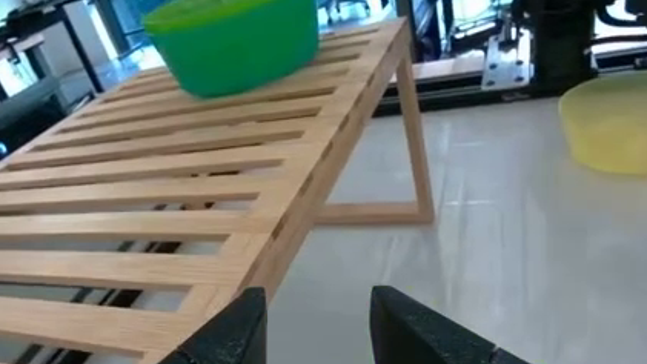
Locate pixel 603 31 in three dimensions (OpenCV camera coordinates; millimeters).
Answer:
(290, -156, 564)

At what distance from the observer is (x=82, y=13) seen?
379.8cm

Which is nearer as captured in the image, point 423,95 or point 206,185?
point 206,185

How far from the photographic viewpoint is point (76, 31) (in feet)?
11.978

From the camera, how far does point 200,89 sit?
0.322 m

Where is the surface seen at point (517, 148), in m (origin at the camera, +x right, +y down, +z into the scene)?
(0.187, -0.032, 0.512)

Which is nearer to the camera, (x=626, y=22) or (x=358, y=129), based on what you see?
(x=358, y=129)

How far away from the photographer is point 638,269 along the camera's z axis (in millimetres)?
345

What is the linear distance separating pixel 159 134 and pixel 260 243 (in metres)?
0.170

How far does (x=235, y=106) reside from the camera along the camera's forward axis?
0.306m

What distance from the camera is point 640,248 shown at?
14.23 inches

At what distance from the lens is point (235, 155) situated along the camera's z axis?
9.35 inches

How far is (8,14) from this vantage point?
3.283 metres

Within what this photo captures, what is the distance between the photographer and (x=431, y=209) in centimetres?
44.6

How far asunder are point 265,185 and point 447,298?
0.212 metres

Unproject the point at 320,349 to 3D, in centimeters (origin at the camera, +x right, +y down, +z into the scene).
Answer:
(-0.3, 12.0, 34.8)

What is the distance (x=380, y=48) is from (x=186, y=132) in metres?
0.133

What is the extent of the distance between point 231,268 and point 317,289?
0.838 feet

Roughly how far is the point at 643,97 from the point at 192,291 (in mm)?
475

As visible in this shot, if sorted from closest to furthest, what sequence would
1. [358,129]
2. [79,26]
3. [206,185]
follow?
1. [206,185]
2. [358,129]
3. [79,26]

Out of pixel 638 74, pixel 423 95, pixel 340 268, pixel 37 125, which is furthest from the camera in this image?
pixel 37 125

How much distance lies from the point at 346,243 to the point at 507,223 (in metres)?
0.134

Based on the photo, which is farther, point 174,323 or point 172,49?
point 172,49
